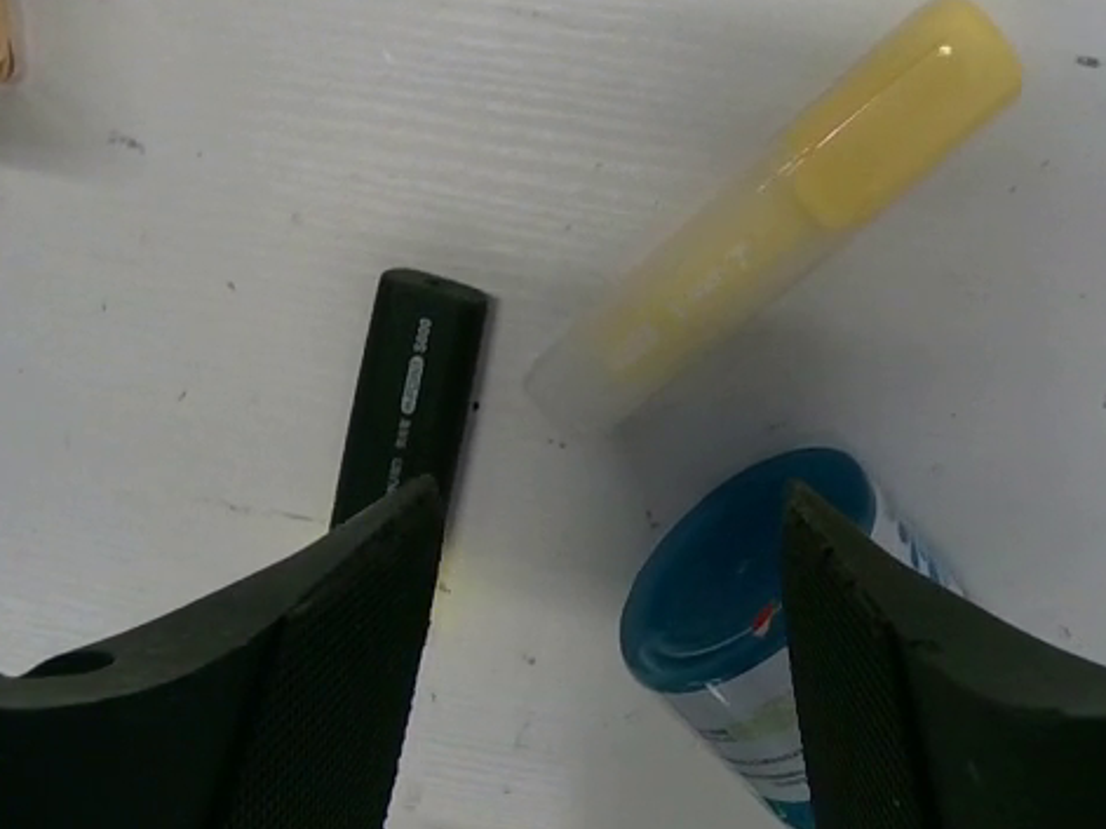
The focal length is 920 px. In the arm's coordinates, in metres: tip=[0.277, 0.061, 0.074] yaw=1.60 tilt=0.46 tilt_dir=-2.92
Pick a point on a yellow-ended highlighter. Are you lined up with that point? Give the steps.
Yellow-ended highlighter: pixel (940, 76)
Where the gripper would land: (646, 350)
Gap right in the picture ≈ 0.055 m
Gap up in the picture ≈ 0.060 m
Picture right, in the arm's axes = (cos(yaw), sin(yaw)) = (cos(1.60), sin(1.60)) = (-0.029, 1.000)
Picture up, in the arm's axes = (-sin(yaw), cos(yaw)) = (-1.000, -0.029)
Move = gap right · picture right + gap up · picture up = 0.055 · (-0.029, 1.000) + 0.060 · (-1.000, -0.029) = (-0.062, 0.053) m
New position = tip + move = (0.277, 0.061) + (-0.062, 0.053) = (0.215, 0.114) m
Length of the move = √((-0.062)² + 0.053²) = 0.082 m
Lined up (within 0.02 m)? 0.082 ≥ 0.02, so no
